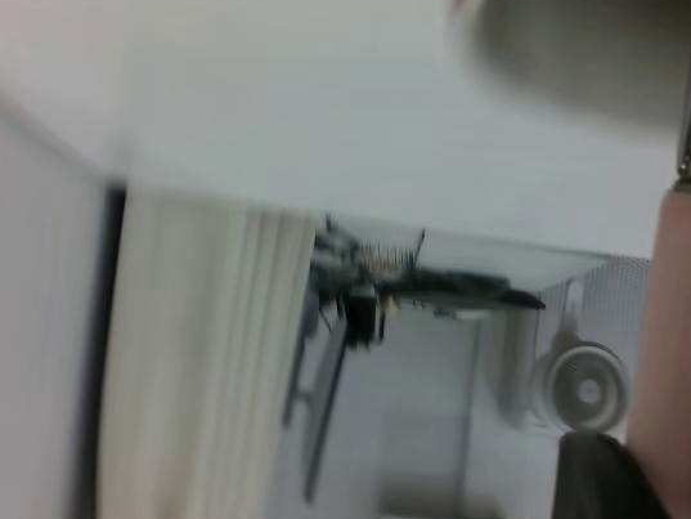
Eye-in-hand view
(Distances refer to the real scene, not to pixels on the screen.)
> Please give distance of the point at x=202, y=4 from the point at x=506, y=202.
0.277 m
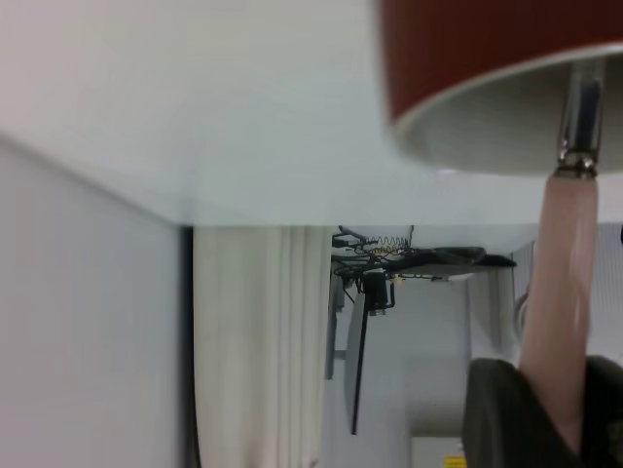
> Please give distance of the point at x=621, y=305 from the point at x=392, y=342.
0.965 m
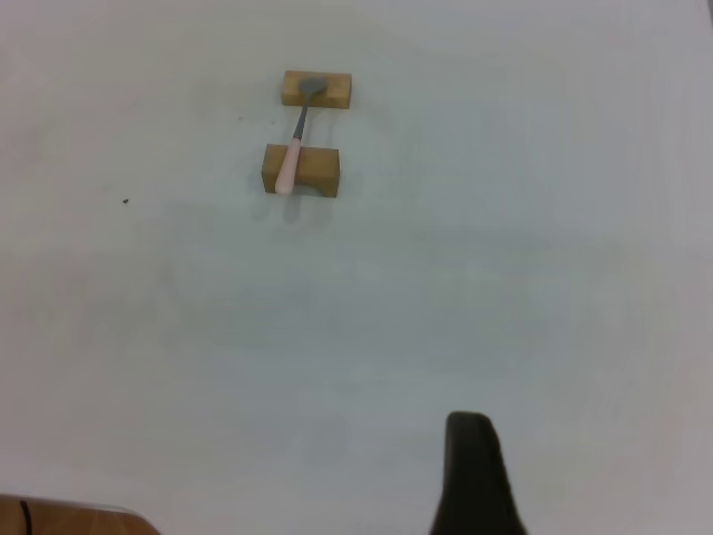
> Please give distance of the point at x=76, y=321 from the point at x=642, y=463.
0.415 m
